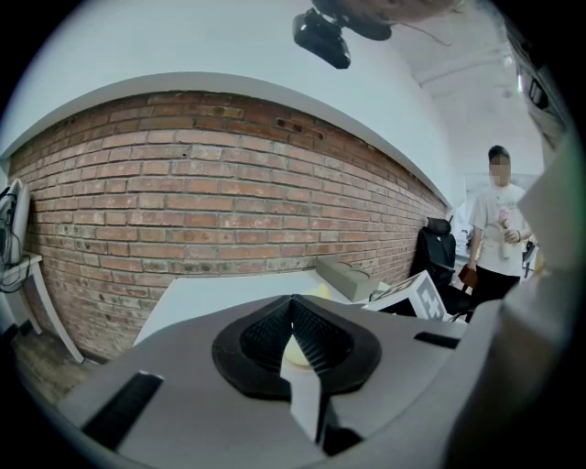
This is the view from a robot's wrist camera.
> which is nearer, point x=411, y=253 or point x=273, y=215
point x=273, y=215
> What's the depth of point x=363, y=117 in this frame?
17.7 in
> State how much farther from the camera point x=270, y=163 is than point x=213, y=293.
4.5 in
